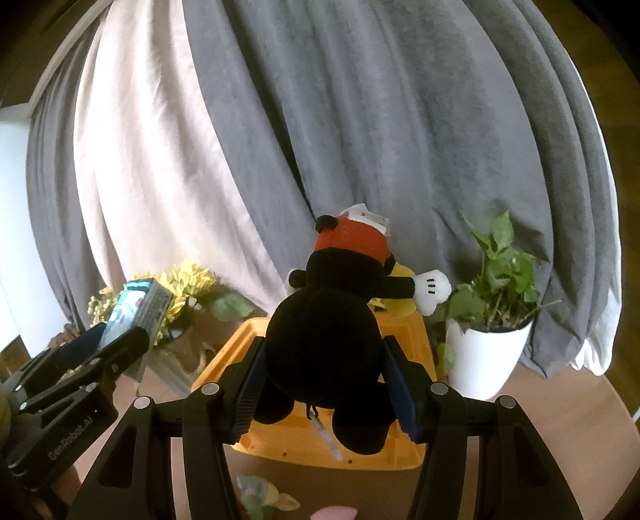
> distance from camera to the spot at pixel <427, 205> in meters? Format: JSON
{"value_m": 0.331}
> distance from camera to the spot at pixel <501, 222> in meters? Format: JSON
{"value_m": 0.278}
> distance from camera to the spot at pixel <240, 127> in meters? Format: JSON
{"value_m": 0.336}
> distance from camera to the spot at pixel <288, 234> in meters? Format: JSON
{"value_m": 0.402}
